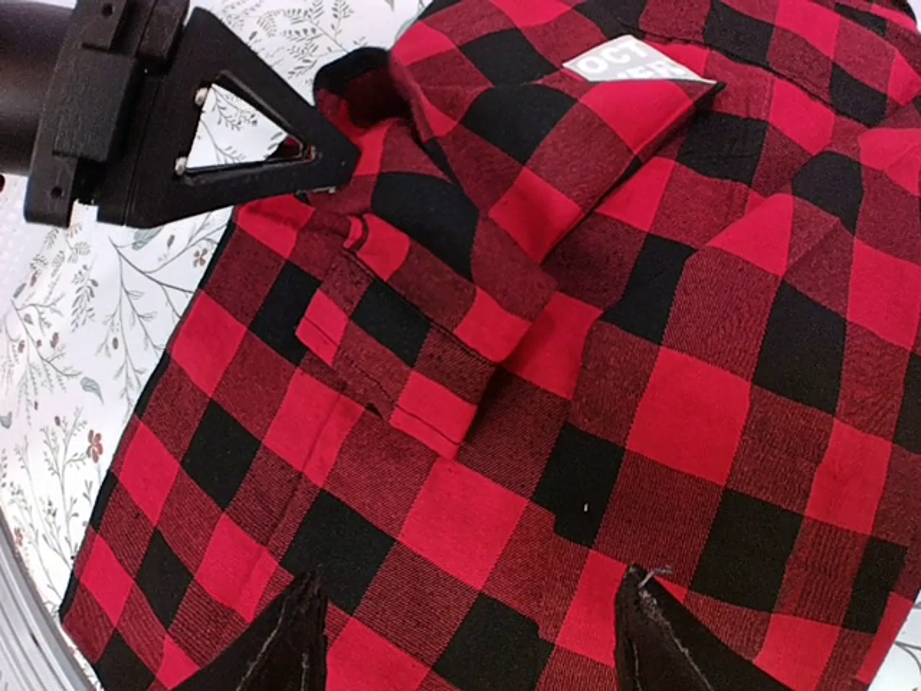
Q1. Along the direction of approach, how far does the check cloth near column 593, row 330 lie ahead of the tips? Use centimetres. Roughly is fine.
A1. Roughly 10 centimetres ahead of the tips.

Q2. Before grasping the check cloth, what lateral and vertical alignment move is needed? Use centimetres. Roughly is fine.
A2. Slide 5 centimetres to the right and 2 centimetres up.

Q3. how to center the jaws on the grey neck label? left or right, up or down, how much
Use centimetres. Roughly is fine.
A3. 8 centimetres to the right and 13 centimetres up, then it's aligned.

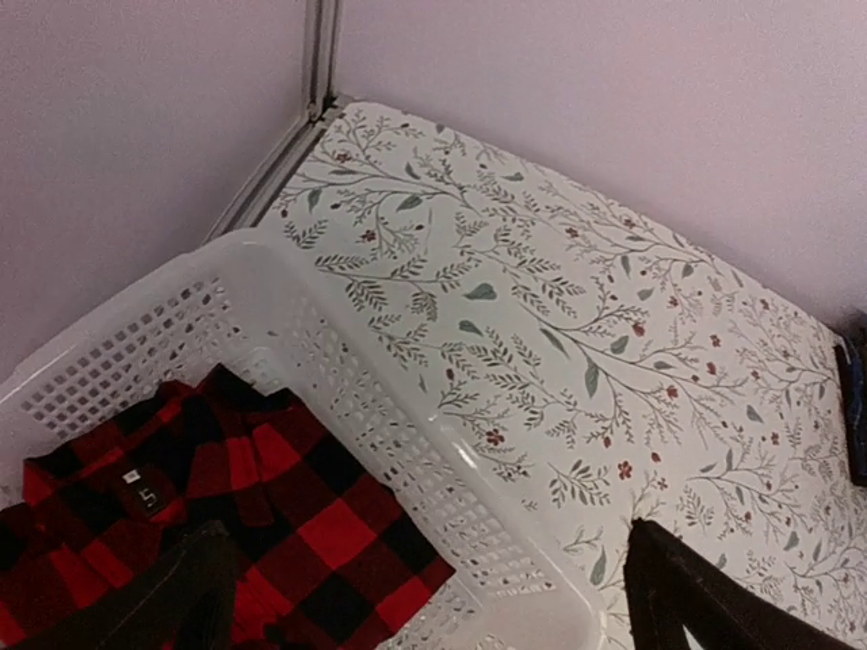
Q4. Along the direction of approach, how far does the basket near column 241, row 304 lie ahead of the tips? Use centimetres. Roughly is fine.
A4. Roughly 22 centimetres ahead of the tips.

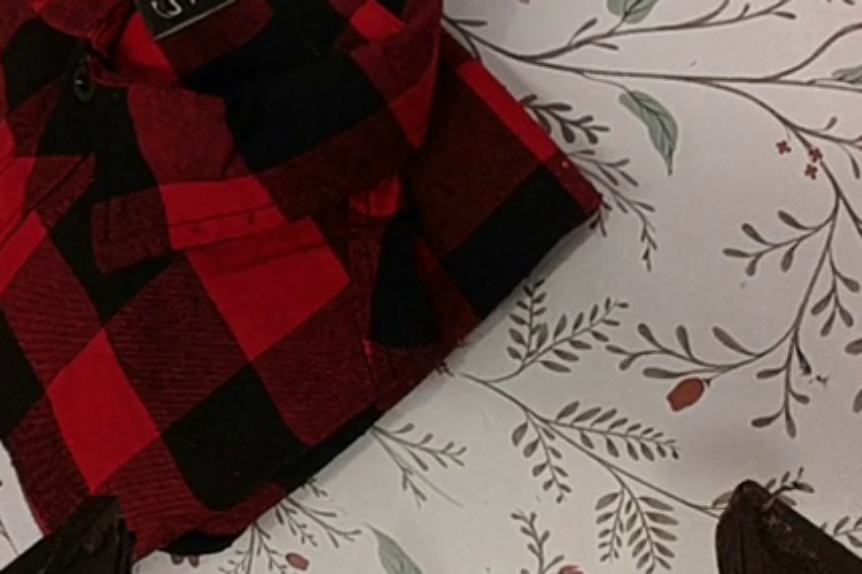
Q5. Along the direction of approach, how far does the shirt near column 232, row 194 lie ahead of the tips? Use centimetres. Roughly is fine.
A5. Roughly 10 centimetres ahead of the tips.

